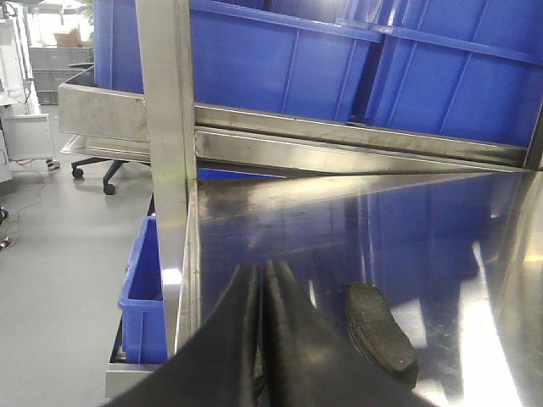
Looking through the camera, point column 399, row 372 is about 11.1in away.
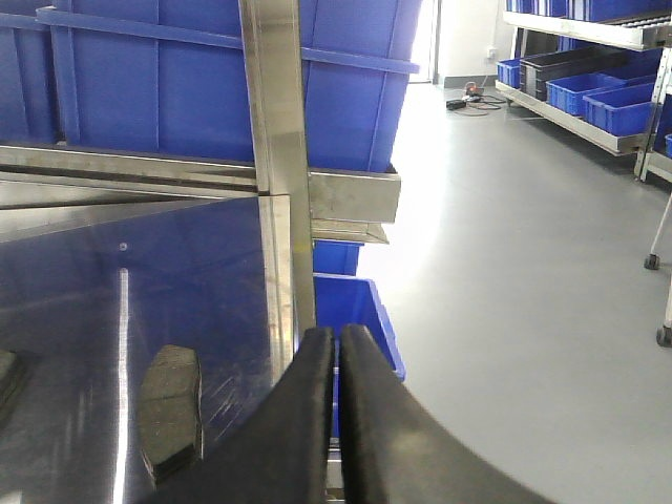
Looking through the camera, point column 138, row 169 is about 26.4in away.
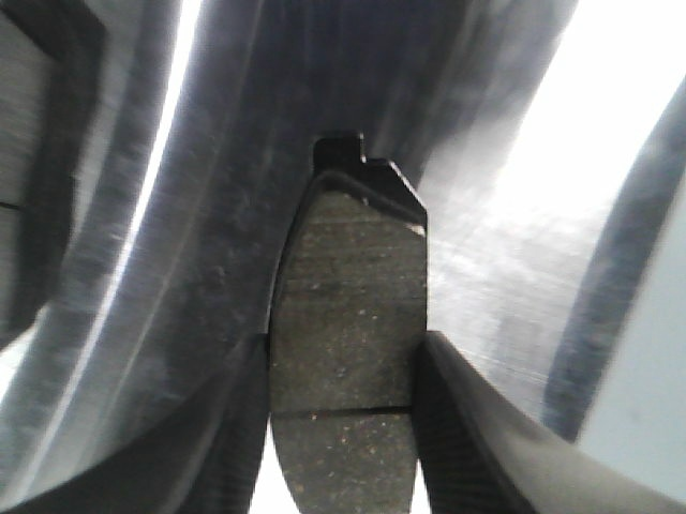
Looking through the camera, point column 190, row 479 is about 2.7in away.
